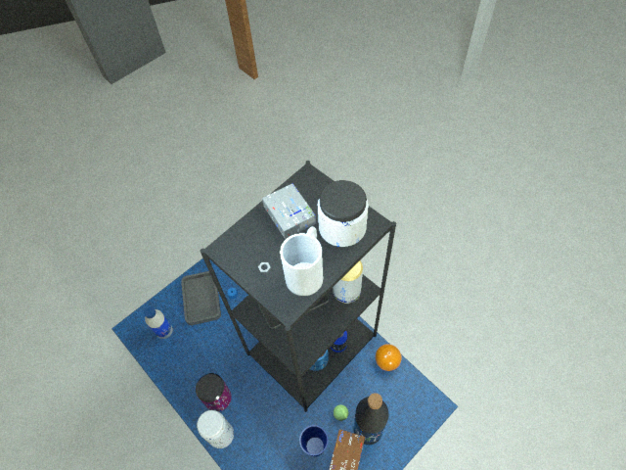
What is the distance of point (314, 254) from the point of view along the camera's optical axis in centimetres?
88.7

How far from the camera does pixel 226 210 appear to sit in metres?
2.61

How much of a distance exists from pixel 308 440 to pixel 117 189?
74.28 inches

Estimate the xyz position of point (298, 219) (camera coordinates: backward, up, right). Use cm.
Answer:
(-94.8, 2.8, -2.6)

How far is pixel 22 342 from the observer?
2.27 meters

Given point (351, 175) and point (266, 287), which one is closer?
point (266, 287)

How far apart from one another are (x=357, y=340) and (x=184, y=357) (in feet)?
1.62

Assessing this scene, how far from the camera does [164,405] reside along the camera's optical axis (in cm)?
210.3

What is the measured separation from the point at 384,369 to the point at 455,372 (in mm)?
868

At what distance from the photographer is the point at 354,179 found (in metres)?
2.68

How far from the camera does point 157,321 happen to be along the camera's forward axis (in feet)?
4.61

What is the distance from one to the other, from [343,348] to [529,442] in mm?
1054

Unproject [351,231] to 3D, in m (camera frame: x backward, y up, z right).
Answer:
(-0.901, 0.006, 0.068)

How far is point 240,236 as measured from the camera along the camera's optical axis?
3.179 feet

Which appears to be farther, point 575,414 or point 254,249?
point 575,414

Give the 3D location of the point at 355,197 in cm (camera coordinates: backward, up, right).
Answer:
(-88.9, 6.5, 7.4)

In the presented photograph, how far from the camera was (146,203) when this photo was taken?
265.2 centimetres

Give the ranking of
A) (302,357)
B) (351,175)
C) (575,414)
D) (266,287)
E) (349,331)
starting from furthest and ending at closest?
1. (351,175)
2. (575,414)
3. (349,331)
4. (302,357)
5. (266,287)

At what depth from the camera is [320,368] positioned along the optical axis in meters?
1.39

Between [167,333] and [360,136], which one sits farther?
[360,136]

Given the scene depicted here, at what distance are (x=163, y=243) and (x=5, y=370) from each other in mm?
862

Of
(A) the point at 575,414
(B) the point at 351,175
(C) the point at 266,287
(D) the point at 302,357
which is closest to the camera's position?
(C) the point at 266,287

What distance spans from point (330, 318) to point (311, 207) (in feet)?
1.02
